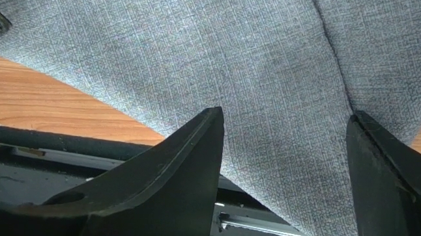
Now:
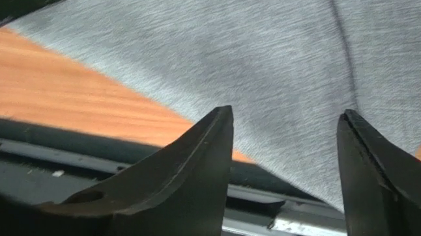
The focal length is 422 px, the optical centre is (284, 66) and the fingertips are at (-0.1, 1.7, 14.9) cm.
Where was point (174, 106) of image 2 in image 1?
[150, 124]
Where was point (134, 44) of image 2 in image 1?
[105, 57]
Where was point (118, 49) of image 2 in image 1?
[88, 64]
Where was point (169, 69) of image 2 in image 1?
[145, 82]
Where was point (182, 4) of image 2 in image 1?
[151, 10]
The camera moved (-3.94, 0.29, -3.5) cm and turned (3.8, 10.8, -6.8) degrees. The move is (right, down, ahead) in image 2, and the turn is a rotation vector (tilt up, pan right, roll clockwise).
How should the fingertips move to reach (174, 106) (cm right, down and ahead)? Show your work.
In image 1: (150, 124)
Lens distortion: small
With the camera's turn undone = (150, 124) rotated by (-3.8, -10.8, 6.8) degrees = (45, 136)
Shift in x = 45 - 174 = -129 px
Pixels from centre = 45 - 284 = -239 px
Depth = (focal length × move right - pixels from centre × move ahead) / shift = (422 × (-3.94) - (-239) × (-3.5)) / (-129) = (-1662.68 - 836.5) / (-129) = -2499.18 / (-129) = 19.4 cm
Right of the camera = (x - centre x) × depth / focal length = (174 - 284) × 19.4 / 422 = -5.1 cm
Down from the camera = (y - centre y) × depth / focal length = (106 - 66) × 19.4 / 422 = 1.8 cm
From the fingertips = (right, down, depth) - fingertips = (-5.1, 1.8, 19.4) - (-0.1, 1.7, 14.9) = (-5.0, 0.1, 4.5) cm
Between the fingers? no
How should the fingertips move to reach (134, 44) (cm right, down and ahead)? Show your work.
In image 1: (105, 57)
Lens distortion: small
With the camera's turn undone = (105, 57) rotated by (-3.8, -10.8, 6.8) degrees = (3, 57)
Shift in x = 3 - 134 = -131 px
Pixels from centre = 3 - 284 = -281 px
Depth = (focal length × move right - pixels from centre × move ahead) / shift = (422 × (-3.94) - (-281) × (-3.5)) / (-131) = (-1662.68 - 983.5) / (-131) = -2646.18 / (-131) = 20.2 cm
Right of the camera = (x - centre x) × depth / focal length = (134 - 284) × 20.2 / 422 = -7.2 cm
Down from the camera = (y - centre y) × depth / focal length = (44 - 66) × 20.2 / 422 = -1.1 cm
From the fingertips = (right, down, depth) - fingertips = (-7.2, -1.1, 20.2) - (-0.1, 1.7, 14.9) = (-7.1, -2.8, 5.3) cm
Between the fingers? no
